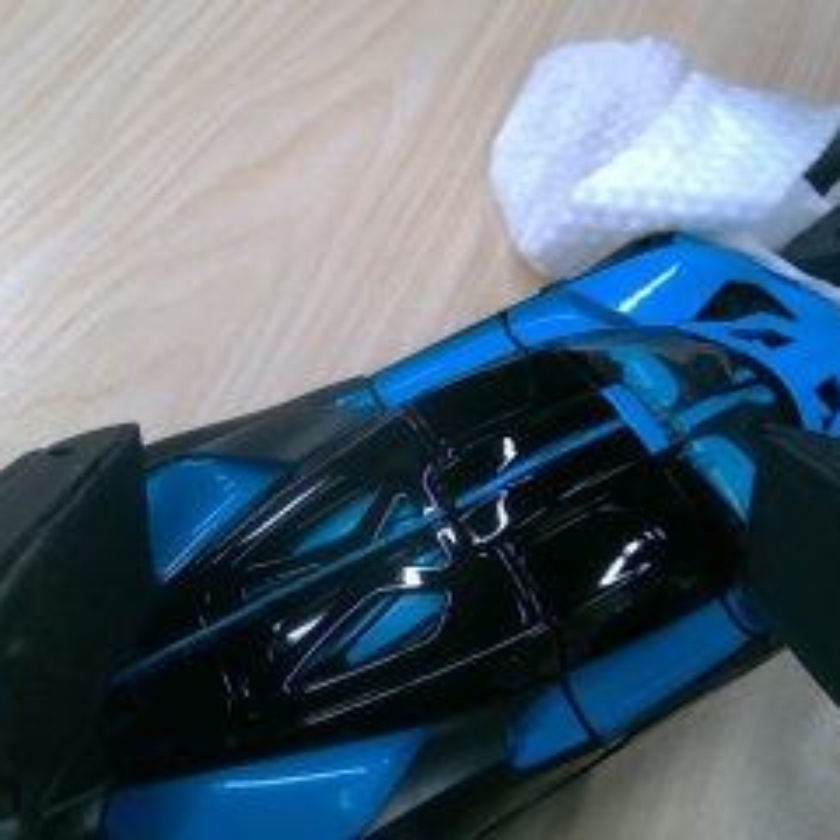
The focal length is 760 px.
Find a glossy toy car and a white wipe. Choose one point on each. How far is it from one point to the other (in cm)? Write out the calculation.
Glossy toy car: at (442, 533), depth: about 9.4 cm
White wipe: at (645, 148), depth: about 13.8 cm
Offset in the image plane: about 7.6 cm
Depth offset = 13.8 - 9.4 = 4.4 cm
Straight-line distance = sqrt(offset in the image plane^2 + depth offset^2) = sqrt(7.6^2 + 4.4^2) = 8.8 cm
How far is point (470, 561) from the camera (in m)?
0.093
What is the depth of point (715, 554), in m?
0.100
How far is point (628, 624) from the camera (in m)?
0.095
